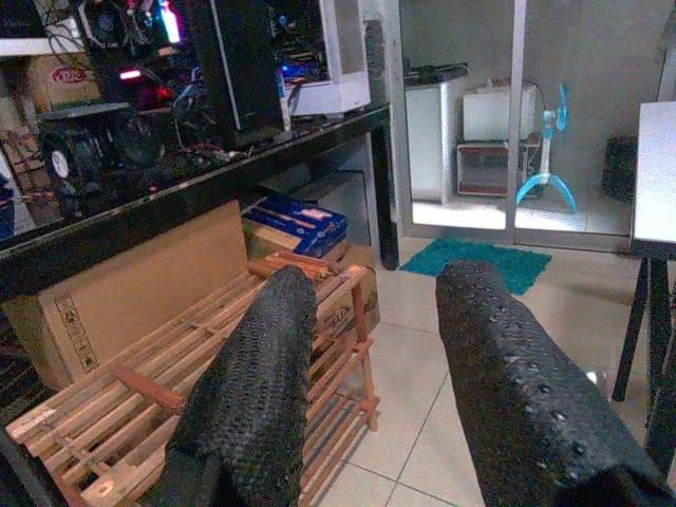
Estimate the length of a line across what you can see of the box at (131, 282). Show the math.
Physical span ≈ 15.9 cm
Opposite edges: (119, 254), (153, 329)
Apparent span = sqrt((153 - 119)^2 + (329 - 254)^2) = 82 px
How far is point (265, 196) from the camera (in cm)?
128.5
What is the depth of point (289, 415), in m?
0.065
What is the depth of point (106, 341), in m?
0.761
